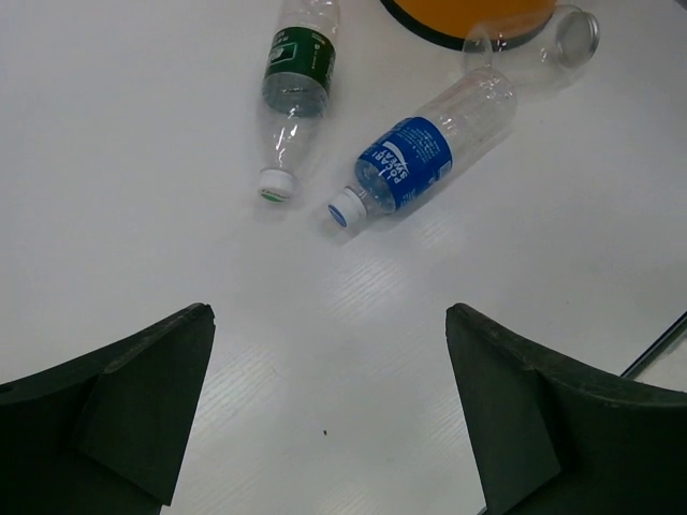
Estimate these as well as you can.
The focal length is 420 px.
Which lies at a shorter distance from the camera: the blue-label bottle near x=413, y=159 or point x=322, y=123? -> the blue-label bottle near x=413, y=159
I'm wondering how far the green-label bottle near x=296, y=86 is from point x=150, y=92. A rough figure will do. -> 16cm
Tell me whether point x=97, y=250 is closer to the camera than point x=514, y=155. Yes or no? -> yes
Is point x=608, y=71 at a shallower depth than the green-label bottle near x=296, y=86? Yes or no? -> no
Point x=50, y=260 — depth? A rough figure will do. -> 36cm
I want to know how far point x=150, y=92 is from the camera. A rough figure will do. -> 42cm
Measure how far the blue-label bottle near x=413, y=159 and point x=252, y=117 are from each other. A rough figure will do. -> 17cm
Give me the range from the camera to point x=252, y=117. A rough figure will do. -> 42cm
